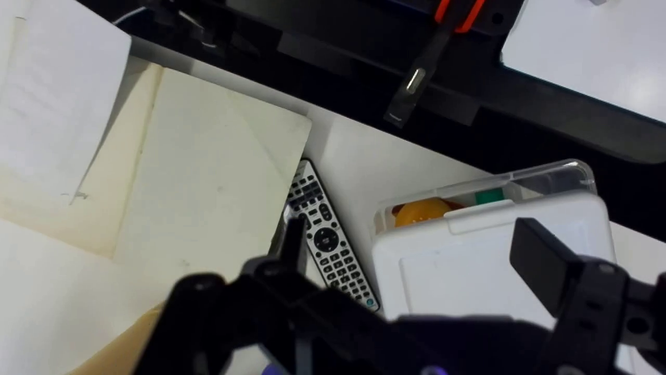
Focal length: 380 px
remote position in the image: 333,245
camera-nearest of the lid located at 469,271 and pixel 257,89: The lid located at 469,271.
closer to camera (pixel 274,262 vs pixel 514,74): Pixel 274,262.
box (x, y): 551,175
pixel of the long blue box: Not found.
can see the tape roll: Nope.
